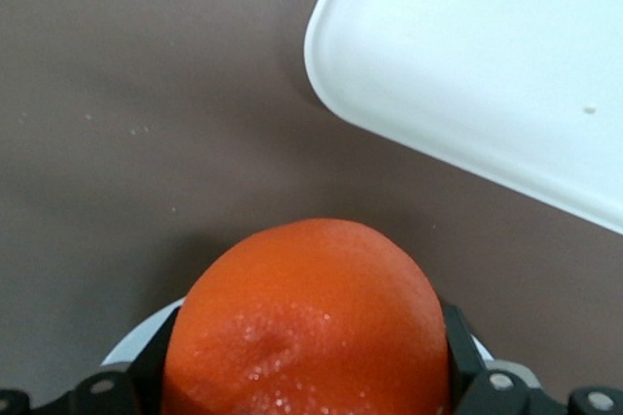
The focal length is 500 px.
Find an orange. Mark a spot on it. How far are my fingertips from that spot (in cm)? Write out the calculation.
Where the fingertips would meet: at (316, 325), depth ≈ 16.4 cm
Orange: at (308, 337), depth ≈ 11.0 cm
Ahead = object depth - fingertip depth = 11.0 - 16.4 = -5.4 cm
Right of the fingertips ≈ 0.2 cm
Down from the fingertips ≈ -1.8 cm
Total distance = sqrt(ahead^2 + right^2 + down^2) = sqrt((-5.4)^2 + 0.2^2 + (-1.8)^2) = 5.7 cm
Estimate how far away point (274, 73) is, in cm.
23.0
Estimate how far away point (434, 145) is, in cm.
24.1
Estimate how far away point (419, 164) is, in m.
0.246
